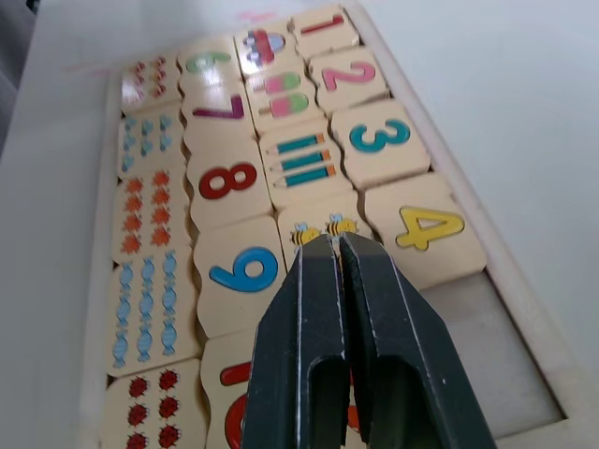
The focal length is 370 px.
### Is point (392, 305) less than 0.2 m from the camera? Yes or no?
Yes.

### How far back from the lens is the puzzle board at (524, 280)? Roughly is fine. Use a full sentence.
From the look of it, the puzzle board at (524, 280) is 0.10 m from the camera.

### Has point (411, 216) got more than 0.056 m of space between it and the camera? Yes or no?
Yes.

